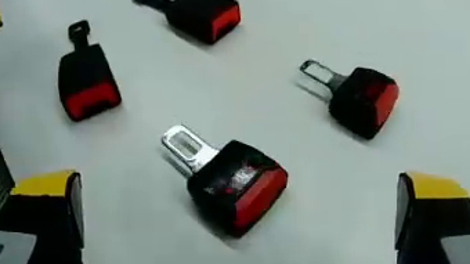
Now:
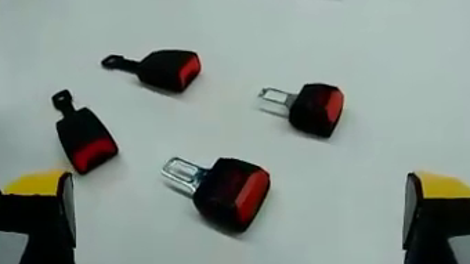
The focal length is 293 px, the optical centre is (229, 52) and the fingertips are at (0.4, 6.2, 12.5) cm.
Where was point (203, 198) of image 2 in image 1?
[200, 187]
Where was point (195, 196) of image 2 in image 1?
[191, 182]
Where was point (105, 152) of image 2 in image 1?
[106, 101]
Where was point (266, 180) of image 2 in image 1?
[281, 181]
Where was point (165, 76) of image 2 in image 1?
[196, 23]
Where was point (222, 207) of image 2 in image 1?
[220, 206]
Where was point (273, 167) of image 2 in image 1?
[294, 165]
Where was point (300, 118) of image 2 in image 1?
[342, 108]
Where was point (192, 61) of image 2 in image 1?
[231, 11]
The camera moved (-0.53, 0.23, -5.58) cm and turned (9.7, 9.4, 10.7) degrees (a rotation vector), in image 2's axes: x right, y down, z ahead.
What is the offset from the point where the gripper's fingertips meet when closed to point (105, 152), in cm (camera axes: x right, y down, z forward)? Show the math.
Match in image 1: (106, 101)
Lens distortion: too large to triangulate
Estimated depth ≈ 25.5 cm
Right of the camera ≈ -12.0 cm
Down from the camera ≈ 9.8 cm
From the fingertips = (right, down, depth) − fingertips = (-12.0, 9.8, 25.5) − (0.4, 6.2, 12.5) = (-12.4, 3.6, 13.0) cm
Would closing now pinch that exact spot? no
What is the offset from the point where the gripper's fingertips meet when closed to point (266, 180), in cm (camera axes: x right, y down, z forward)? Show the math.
Match in image 1: (281, 181)
Lens distortion: noticeable, but triangulation still works here
Without the rotation = (281, 181) rotated by (-9.7, -9.4, -10.7) degrees = (264, 233)
Disparity in y = 233 − 180 = 53 px
Pixels from centre = 233 − 52 = 181 px
Depth = (focal length × move down − pixels from centre × move ahead) ÷ disparity = (293 × 0.23 − 181 × (-5.58)) ÷ 53 = (67.39 − (-1009.98)) ÷ 53 = 1077.37 ÷ 53 = 20.3 cm
Right of the camera ≈ 2.7 cm
Down from the camera ≈ 9.6 cm
From the fingertips = (right, down, depth) − fingertips = (2.7, 9.6, 20.3) − (0.4, 6.2, 12.5) = (2.3, 3.4, 7.8) cm
Would closing now pinch that exact spot? no
